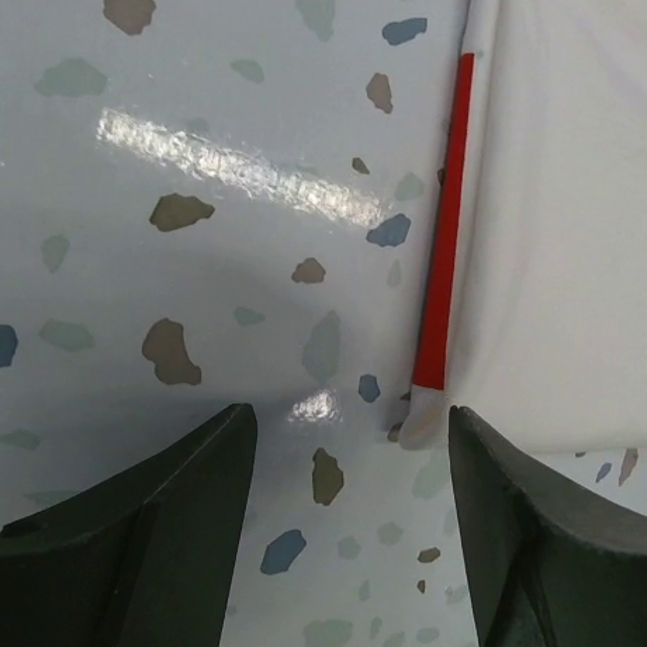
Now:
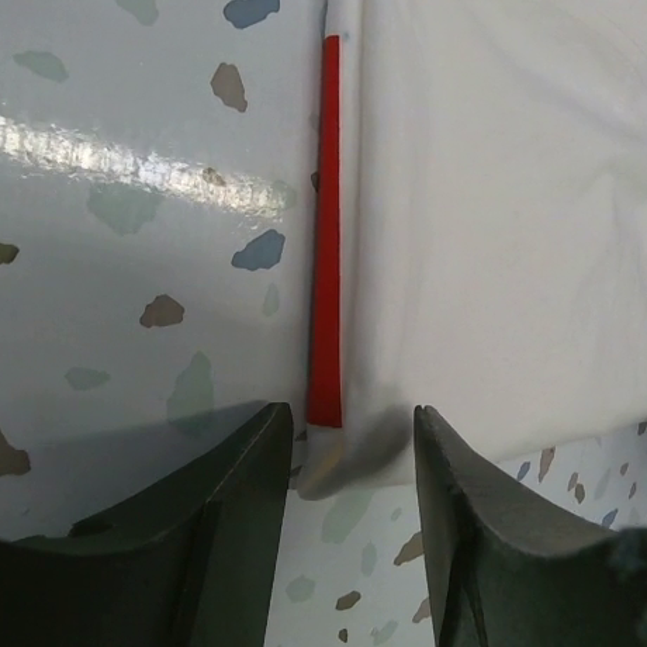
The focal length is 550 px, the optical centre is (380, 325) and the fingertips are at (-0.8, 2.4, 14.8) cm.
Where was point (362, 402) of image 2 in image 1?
[464, 369]
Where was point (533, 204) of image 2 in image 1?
[634, 213]
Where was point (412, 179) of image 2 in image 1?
[525, 179]
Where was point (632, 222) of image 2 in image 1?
out of view
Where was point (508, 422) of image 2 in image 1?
[593, 414]
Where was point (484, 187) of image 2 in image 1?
[589, 193]
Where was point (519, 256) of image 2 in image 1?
[617, 260]
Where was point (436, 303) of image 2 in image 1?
[536, 291]
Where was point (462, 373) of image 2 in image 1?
[553, 359]
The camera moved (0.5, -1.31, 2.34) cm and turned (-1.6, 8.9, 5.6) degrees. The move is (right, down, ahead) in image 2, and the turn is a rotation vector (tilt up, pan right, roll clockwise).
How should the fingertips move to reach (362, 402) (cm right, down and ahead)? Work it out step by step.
Same point in image 1: (464, 369)
Lens distortion: small
Without the rotation = (464, 369) rotated by (1.6, -8.9, -5.6) degrees = (381, 349)
Shift in y = 349 - 402 = -53 px
Pixels from centre = 349 - 325 = 24 px
Depth = (focal length × move down - pixels from centre × move ahead) / shift = (550 × (-1.31) - 24 × 2.34) / (-53) = (-720.5 - 56.16) / (-53) = -776.66 / (-53) = 14.7 cm
Right of the camera = (x - centre x) × depth / focal length = (362 - 380) × 14.7 / 550 = -0.5 cm
Down from the camera = (y - centre y) × depth / focal length = (402 - 325) × 14.7 / 550 = 2.1 cm
Offset = (right, down, depth) - fingertips = (-0.5, 2.1, 14.7) - (-0.8, 2.4, 14.8) = (0.3, -0.3, -0.1) cm
Would closing now pinch that exact spot? yes
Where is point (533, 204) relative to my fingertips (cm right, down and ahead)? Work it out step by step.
Same point in image 1: (634, 213)
Lens distortion: small
Without the rotation = (634, 213) rotated by (1.6, -8.9, -5.6) degrees = (526, 184)
Shift in y = 184 - 204 = -20 px
Pixels from centre = 184 - 325 = -141 px
Depth = (focal length × move down - pixels from centre × move ahead) / shift = (550 × (-1.31) - (-141) × 2.34) / (-20) = (-720.5 - (-329.94)) / (-20) = -390.56 / (-20) = 19.5 cm
Right of the camera = (x - centre x) × depth / focal length = (533 - 380) × 19.5 / 550 = 5.4 cm
Down from the camera = (y - centre y) × depth / focal length = (204 - 325) × 19.5 / 550 = -4.3 cm
Offset = (right, down, depth) - fingertips = (5.4, -4.3, 19.5) - (-0.8, 2.4, 14.8) = (6.2, -6.7, 4.7) cm
Would closing now pinch that exact spot? no
